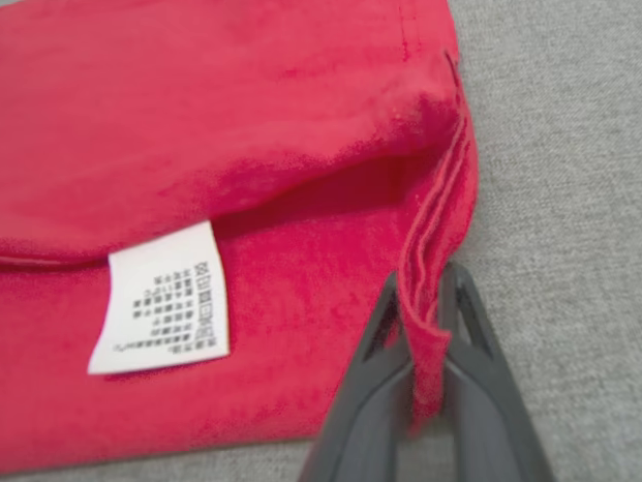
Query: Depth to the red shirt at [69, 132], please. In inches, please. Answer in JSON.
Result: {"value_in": 6.7}
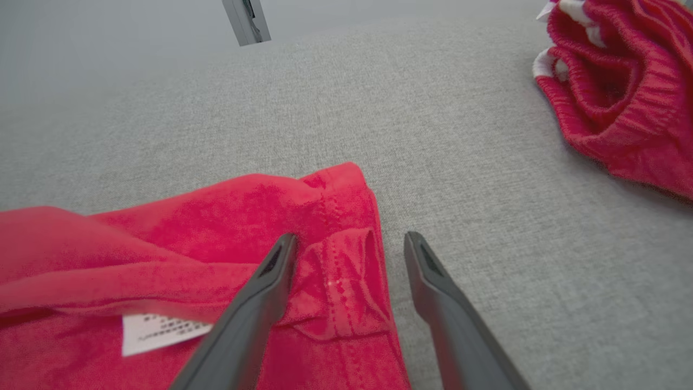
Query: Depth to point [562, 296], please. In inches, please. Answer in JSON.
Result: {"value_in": 3.9}
